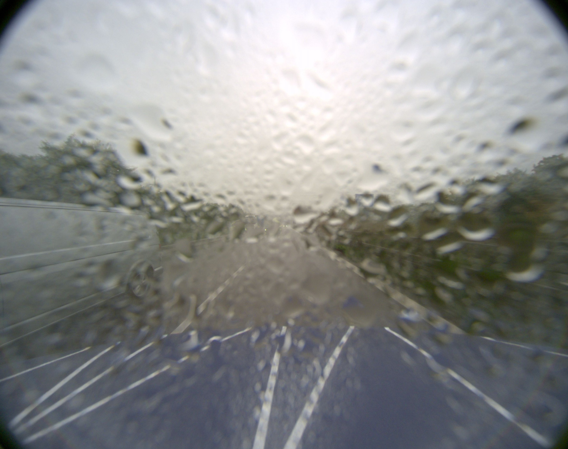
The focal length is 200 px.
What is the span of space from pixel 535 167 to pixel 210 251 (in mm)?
39908

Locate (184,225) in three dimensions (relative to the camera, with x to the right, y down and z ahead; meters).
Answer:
(-17.57, -0.15, 34.96)

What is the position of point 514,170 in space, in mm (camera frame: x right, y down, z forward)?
(30780, -7560, 26727)

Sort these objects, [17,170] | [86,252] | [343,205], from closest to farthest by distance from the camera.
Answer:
[86,252] → [17,170] → [343,205]

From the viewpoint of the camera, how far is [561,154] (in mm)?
22751

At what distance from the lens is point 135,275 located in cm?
403

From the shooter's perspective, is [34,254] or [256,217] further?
[256,217]

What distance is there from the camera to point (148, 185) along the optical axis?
3087 centimetres

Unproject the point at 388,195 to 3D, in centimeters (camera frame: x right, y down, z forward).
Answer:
(2546, -762, 4897)

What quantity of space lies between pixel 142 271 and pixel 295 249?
9.12m

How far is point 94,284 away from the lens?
314 centimetres

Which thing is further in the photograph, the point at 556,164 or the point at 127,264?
the point at 556,164

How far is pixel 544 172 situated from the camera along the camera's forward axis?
76.1 feet

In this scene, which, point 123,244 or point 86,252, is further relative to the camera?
point 123,244

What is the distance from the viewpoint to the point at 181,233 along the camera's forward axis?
3220 cm

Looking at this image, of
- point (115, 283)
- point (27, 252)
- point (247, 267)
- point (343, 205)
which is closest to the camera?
point (27, 252)

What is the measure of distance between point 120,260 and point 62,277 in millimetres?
985

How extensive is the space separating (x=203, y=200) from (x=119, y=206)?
29336mm

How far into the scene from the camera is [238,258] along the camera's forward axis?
1001 cm

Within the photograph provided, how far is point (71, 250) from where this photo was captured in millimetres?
2901

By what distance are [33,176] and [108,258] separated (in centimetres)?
2135

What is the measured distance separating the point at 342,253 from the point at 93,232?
955 centimetres

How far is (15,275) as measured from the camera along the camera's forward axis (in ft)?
7.46
